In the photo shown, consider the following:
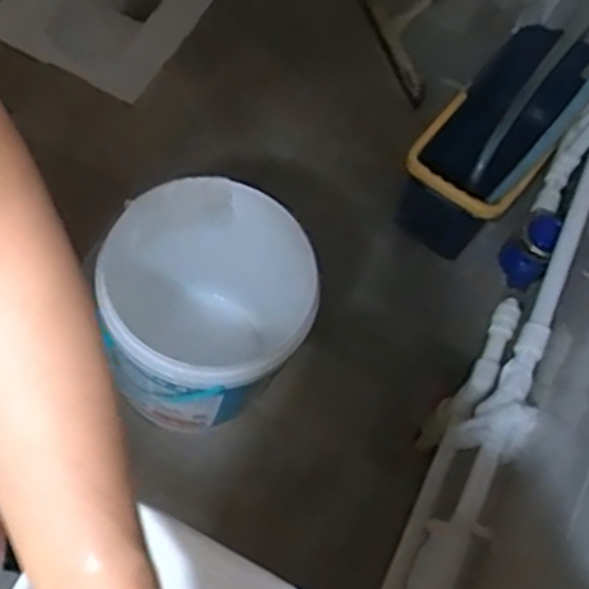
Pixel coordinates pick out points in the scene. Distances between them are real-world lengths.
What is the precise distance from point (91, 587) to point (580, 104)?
1.260m

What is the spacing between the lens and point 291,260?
1173 mm

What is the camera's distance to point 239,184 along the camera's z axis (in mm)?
1144

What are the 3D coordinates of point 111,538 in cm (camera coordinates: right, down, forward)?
(-7.5, 10.1, 30.3)

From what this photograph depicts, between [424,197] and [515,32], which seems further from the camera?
[515,32]

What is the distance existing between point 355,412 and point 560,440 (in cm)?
46.4

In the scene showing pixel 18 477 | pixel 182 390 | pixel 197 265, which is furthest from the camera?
pixel 197 265

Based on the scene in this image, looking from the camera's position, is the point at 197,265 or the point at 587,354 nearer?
the point at 587,354

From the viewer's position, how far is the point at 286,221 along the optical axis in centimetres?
113.7

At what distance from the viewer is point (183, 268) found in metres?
1.329

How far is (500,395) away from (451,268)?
570 mm

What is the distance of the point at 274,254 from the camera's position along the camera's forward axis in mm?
1196

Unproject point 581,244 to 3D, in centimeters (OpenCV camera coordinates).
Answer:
(47.9, -8.0, 143.4)

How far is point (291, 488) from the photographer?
48.46 inches

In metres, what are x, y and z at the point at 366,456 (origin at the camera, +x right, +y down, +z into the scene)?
(0.115, 0.276, 1.322)

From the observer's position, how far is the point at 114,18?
6.259 ft

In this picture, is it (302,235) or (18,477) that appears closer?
(18,477)

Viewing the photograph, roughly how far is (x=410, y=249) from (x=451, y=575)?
0.759 metres

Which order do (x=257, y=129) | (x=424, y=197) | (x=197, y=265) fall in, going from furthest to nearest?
(x=257, y=129) → (x=424, y=197) → (x=197, y=265)

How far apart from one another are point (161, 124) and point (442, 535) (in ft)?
3.320

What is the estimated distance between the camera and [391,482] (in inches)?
51.04

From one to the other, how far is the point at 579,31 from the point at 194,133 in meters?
0.790

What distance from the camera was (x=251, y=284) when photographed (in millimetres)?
1274
